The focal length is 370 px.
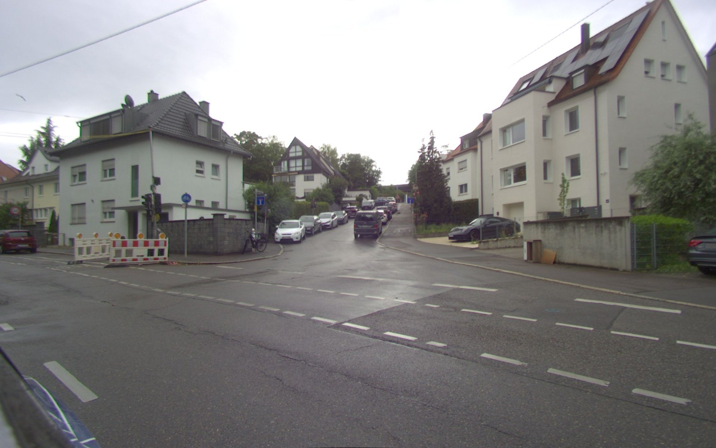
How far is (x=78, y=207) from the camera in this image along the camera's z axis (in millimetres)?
29318

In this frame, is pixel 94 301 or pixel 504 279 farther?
pixel 504 279

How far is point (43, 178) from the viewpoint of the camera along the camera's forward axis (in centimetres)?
4271

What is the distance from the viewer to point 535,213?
2518 centimetres

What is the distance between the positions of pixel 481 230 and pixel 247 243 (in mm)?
11524

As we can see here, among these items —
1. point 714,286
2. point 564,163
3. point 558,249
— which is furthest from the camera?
point 564,163

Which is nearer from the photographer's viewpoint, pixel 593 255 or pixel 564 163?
pixel 593 255

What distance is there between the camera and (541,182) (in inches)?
994

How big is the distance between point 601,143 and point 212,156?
26562 mm

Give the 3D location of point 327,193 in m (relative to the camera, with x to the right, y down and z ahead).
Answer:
(-3.33, -3.75, 48.98)

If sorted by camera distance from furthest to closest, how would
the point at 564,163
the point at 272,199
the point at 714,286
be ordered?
the point at 272,199 → the point at 564,163 → the point at 714,286

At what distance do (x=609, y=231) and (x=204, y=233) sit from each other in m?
16.4

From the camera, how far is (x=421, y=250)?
19132 mm

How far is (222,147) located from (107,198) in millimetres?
8910

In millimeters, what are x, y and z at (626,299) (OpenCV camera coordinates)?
(5083, 1384, 6909)

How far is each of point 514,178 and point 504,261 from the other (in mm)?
15971

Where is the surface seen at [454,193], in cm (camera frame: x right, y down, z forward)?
(1340, -378, 4901)

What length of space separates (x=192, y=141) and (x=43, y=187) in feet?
99.5

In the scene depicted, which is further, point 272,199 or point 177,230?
point 272,199

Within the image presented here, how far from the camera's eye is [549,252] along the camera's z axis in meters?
13.3

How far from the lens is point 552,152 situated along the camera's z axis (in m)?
25.6

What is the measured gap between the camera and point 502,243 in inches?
721

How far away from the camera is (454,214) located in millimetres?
34273
